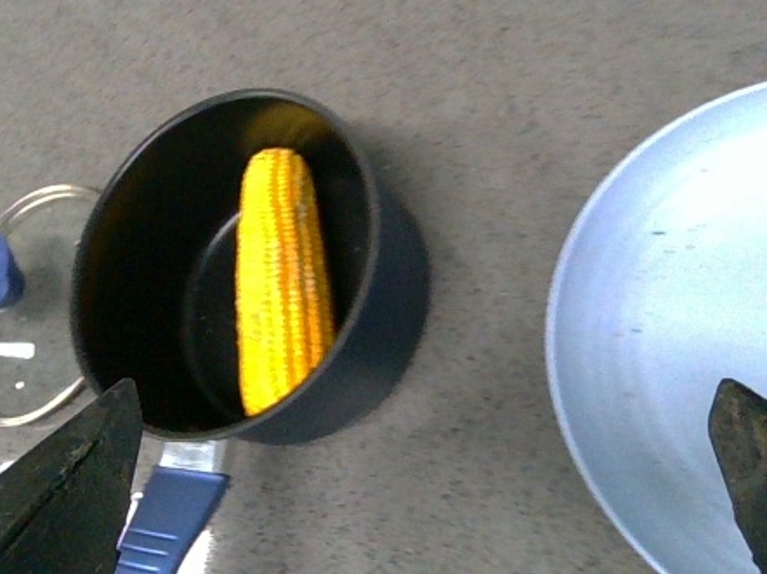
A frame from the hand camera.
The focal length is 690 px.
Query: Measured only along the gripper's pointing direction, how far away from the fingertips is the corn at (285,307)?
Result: 7.9 in.
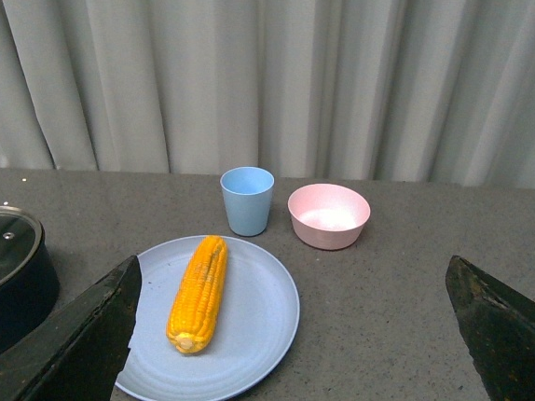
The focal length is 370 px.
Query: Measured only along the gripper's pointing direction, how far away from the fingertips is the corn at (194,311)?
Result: 7.1 in.
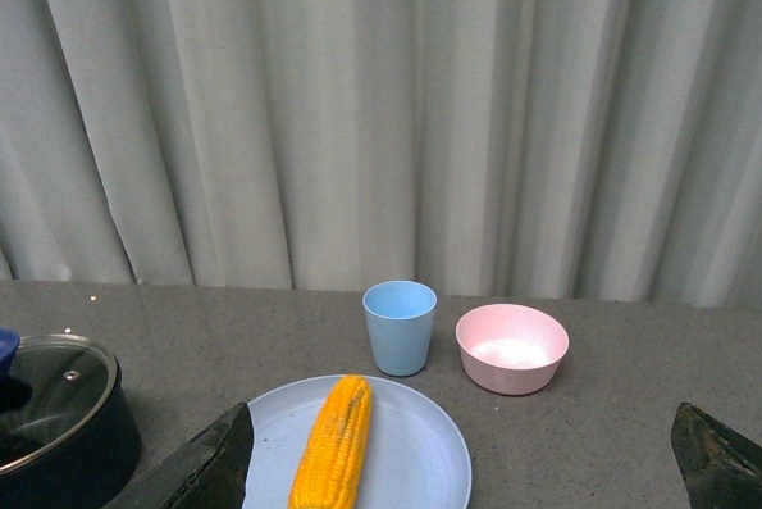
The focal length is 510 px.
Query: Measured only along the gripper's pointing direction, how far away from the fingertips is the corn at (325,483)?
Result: 7.0 in.
